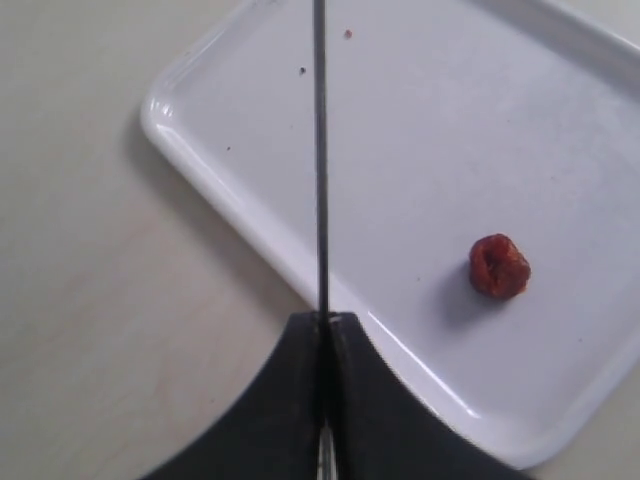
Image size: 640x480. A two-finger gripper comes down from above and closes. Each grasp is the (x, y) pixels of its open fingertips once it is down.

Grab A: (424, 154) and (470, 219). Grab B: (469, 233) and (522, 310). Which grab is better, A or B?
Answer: B

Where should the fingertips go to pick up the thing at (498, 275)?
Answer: [[445, 242], [549, 303]]

